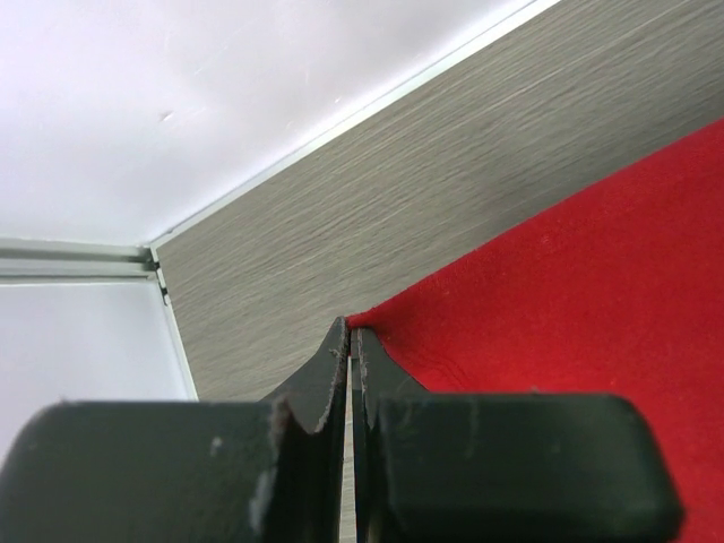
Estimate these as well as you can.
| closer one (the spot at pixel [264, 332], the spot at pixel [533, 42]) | The spot at pixel [533, 42]. |
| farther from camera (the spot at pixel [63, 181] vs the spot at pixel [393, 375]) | The spot at pixel [63, 181]. |
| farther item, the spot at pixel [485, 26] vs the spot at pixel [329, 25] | The spot at pixel [485, 26]. |
